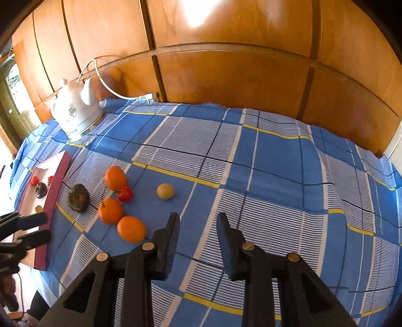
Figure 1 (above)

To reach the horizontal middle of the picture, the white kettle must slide right.
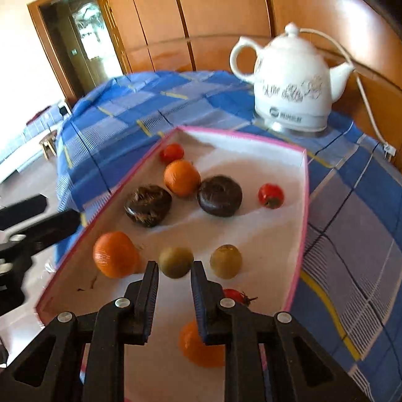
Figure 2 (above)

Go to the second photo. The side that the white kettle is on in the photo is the right.
